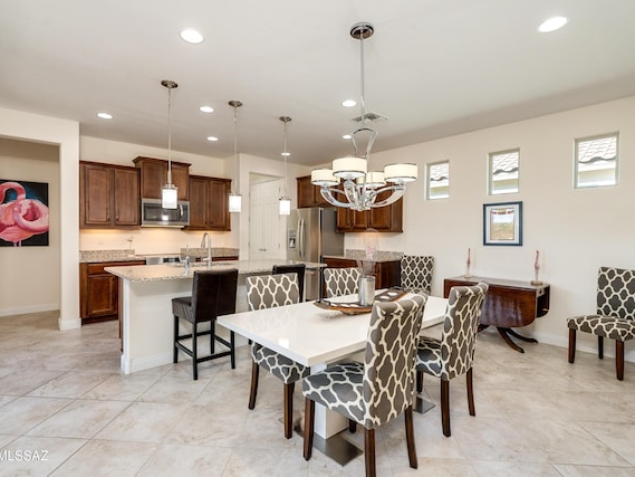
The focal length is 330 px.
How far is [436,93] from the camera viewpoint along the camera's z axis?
343 cm

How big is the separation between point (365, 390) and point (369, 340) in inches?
10.4

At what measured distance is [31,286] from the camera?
5077 millimetres

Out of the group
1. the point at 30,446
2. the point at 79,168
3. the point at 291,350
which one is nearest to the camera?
the point at 291,350

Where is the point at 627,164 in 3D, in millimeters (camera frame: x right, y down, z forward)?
(3290, -783, 3640)

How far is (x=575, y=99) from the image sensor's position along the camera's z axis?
3647mm

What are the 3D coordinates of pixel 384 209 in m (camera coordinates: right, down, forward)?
(1.10, -0.48, 5.56)

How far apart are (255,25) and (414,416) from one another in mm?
3014

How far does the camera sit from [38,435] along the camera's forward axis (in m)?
2.11

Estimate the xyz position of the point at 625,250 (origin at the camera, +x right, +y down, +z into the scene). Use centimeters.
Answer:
(328, 13, 366)

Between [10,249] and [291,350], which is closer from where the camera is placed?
[291,350]

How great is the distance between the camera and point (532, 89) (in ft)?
11.0

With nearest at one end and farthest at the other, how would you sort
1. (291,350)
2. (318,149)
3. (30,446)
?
1. (291,350)
2. (30,446)
3. (318,149)

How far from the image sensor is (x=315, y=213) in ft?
20.2

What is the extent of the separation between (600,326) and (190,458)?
3746 millimetres

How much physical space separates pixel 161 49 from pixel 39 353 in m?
3.31

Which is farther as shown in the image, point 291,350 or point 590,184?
point 590,184

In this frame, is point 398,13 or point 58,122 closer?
point 398,13

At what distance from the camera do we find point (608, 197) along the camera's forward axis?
12.3 ft

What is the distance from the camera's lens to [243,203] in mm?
6084

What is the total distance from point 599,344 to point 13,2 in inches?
229

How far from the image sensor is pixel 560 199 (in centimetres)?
404

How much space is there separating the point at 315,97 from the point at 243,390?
2.91 metres
